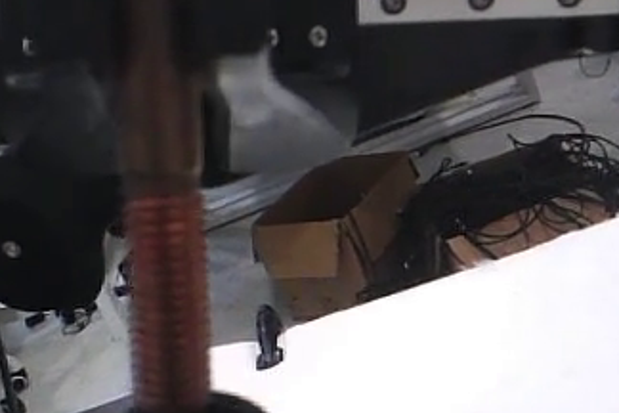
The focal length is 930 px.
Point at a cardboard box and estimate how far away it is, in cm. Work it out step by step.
Position in the image: (320, 241)
Endpoints: (277, 288), (412, 163)
Size in pixels = sqrt((412 - 277)**2 + (288 - 163)**2) = 184 px
True size ~ 40.9 cm
Distance from the camera = focal length * true size / size in pixels = 930 * 40.9 / 184 = 206.7 cm
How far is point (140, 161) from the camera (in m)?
0.10
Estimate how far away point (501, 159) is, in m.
1.97
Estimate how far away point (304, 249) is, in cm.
202.1
